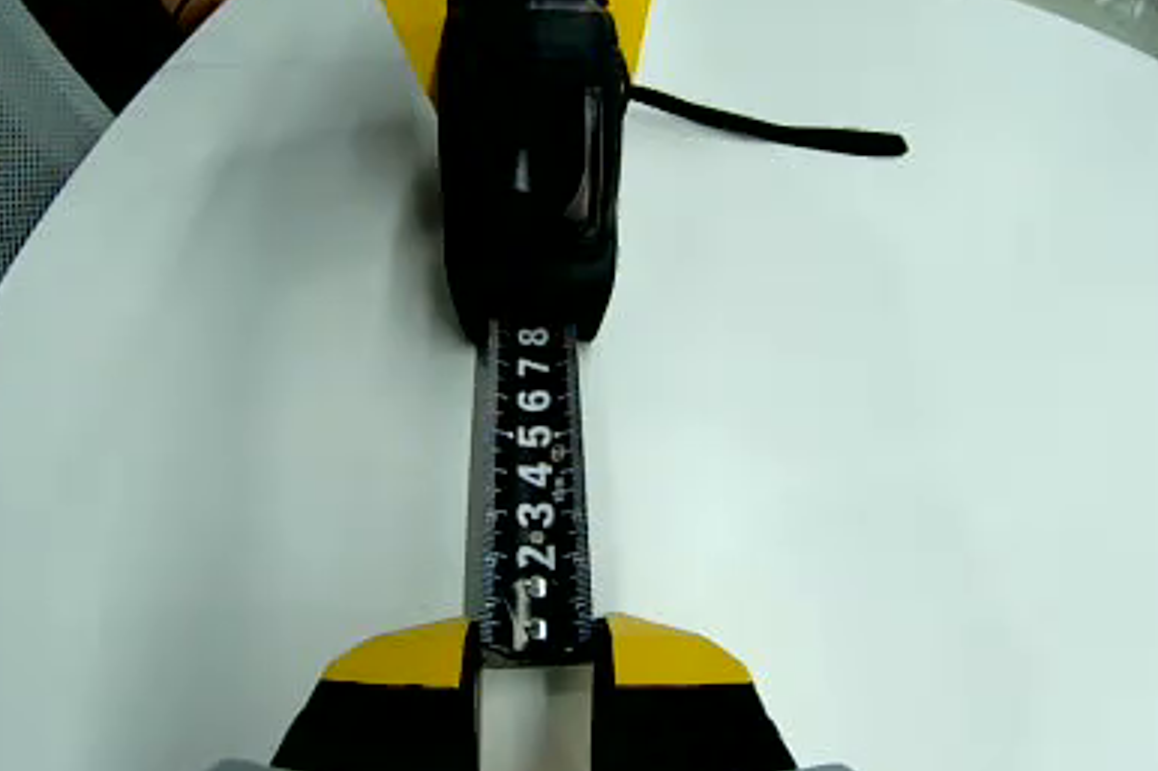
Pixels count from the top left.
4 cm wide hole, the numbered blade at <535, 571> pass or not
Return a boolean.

true

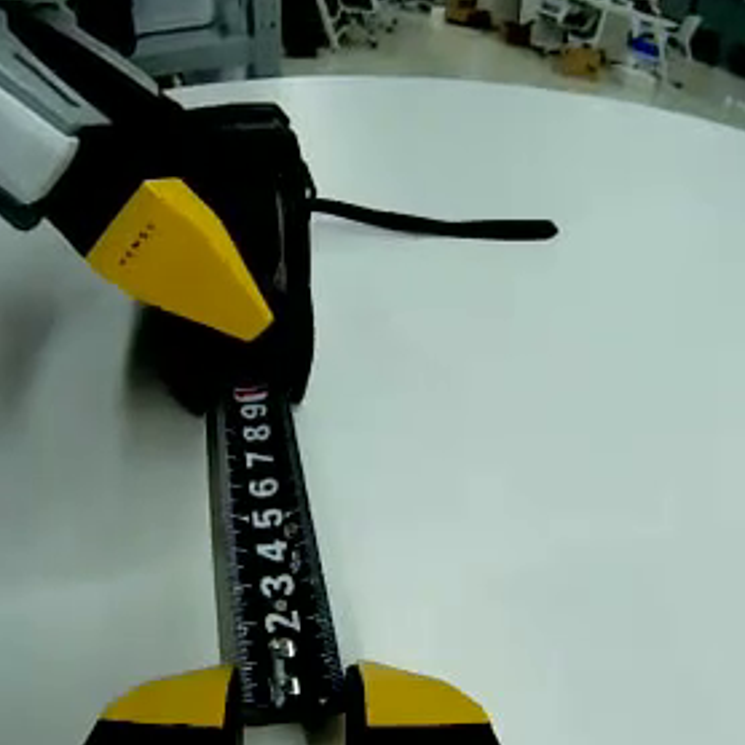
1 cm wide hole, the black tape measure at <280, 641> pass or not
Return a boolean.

false

